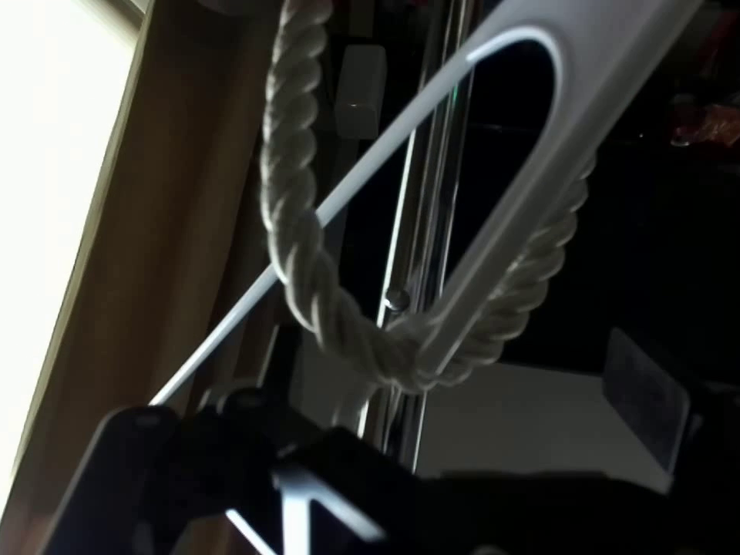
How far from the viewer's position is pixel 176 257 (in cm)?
96.9

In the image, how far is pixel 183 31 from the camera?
0.999 m

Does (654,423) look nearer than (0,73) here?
Yes

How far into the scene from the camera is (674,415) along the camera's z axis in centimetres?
13.1

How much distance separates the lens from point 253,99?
1.051 m

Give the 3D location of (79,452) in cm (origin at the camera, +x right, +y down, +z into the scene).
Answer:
(-42.8, 25.9, 81.5)

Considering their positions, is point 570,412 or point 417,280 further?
point 570,412

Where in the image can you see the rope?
(287, 163)

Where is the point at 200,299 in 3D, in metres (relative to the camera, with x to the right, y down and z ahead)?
(-0.288, 0.037, 0.946)

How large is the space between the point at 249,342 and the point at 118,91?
1.647 feet

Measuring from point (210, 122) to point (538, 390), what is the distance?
3.396 feet

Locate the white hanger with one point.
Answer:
(589, 101)

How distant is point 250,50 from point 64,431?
742mm

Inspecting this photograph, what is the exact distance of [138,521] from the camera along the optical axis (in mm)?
82

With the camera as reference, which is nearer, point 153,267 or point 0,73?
point 0,73

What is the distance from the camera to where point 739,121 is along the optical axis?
1448 millimetres

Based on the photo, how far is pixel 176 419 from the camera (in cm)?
10.8

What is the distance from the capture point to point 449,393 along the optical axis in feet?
4.876

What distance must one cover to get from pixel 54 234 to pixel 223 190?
0.282 m
